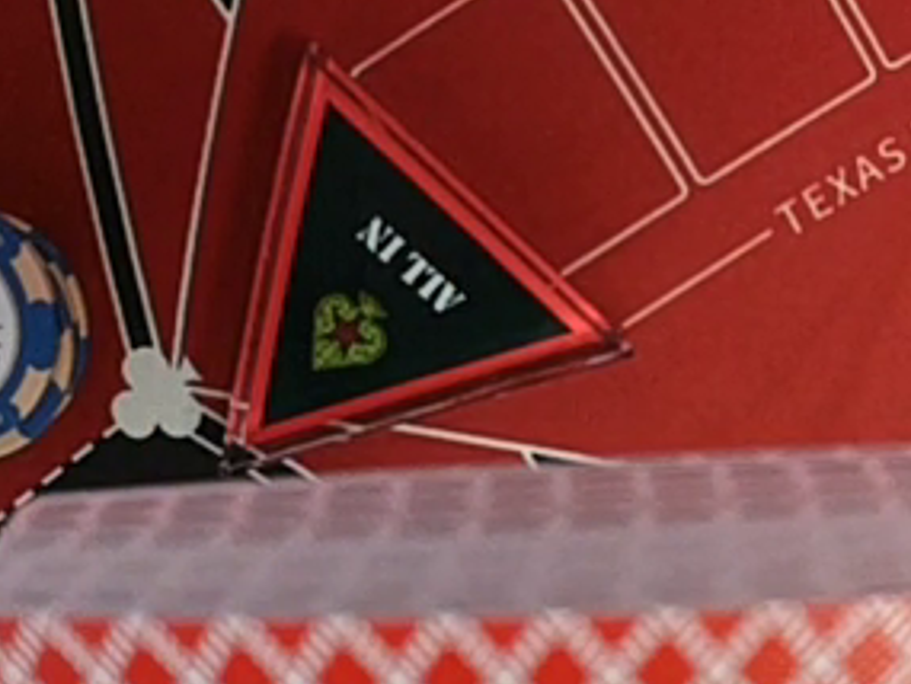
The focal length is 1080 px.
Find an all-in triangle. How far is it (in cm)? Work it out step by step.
Position in the image: (404, 302)
Edges: (242, 440), (471, 195)
Span in the image = sqrt((471 - 242)**2 + (440 - 195)**2) = 335 px
Actual span ~ 5.4 cm
Distance = focal length * actual span / span in the image = 1080 * 5.4 / 335 = 17.4 cm
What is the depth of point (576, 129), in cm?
16.6
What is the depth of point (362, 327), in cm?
16.6
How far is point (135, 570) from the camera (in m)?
0.041
